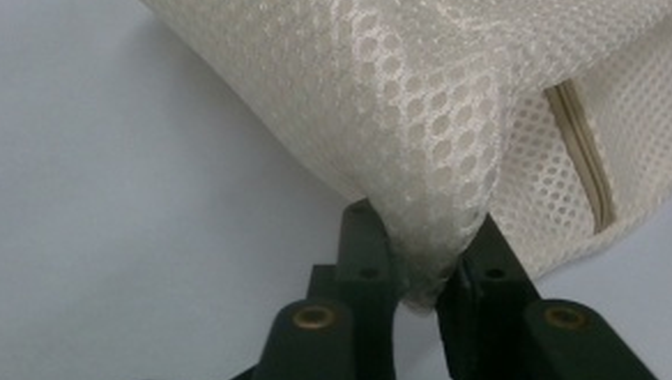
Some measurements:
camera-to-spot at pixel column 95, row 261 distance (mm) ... 117
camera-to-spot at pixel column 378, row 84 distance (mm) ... 89
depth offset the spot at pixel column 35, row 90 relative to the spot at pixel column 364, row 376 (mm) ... 52
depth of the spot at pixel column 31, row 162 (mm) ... 122
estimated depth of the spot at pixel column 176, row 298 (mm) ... 118
